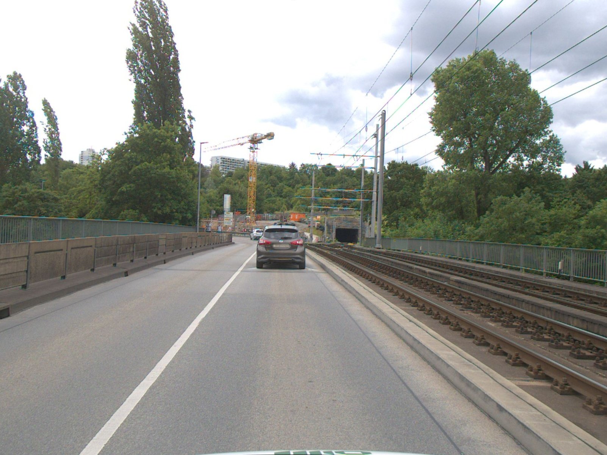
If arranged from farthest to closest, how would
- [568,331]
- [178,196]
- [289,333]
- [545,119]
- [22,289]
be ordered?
[545,119] > [178,196] > [22,289] > [568,331] > [289,333]

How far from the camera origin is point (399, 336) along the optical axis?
855 centimetres

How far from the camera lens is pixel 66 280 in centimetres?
1304

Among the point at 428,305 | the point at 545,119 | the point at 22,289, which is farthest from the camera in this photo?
the point at 545,119

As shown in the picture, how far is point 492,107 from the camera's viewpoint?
7686 centimetres

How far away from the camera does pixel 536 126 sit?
74475 millimetres

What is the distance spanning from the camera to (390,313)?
9.99 m

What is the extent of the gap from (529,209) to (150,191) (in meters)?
37.7

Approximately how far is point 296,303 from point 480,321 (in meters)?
3.47

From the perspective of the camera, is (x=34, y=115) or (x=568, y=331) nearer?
(x=568, y=331)

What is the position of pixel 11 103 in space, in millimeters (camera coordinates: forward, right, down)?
(68230, -32827, -13282)

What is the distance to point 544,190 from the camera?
74.4 m

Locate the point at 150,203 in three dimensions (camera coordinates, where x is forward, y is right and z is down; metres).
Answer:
(54.66, -13.69, -2.03)

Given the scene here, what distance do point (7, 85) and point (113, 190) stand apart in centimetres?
2593

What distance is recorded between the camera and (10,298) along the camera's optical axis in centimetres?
993

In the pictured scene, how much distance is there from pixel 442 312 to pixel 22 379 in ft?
23.6

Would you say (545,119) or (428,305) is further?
(545,119)

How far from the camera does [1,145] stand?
65.7 metres

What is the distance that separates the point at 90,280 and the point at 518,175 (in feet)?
229

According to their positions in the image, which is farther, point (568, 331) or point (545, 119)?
point (545, 119)

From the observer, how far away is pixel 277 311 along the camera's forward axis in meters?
10.7

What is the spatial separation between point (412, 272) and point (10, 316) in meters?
13.5

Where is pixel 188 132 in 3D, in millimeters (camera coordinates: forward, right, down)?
(71253, -13416, -10603)
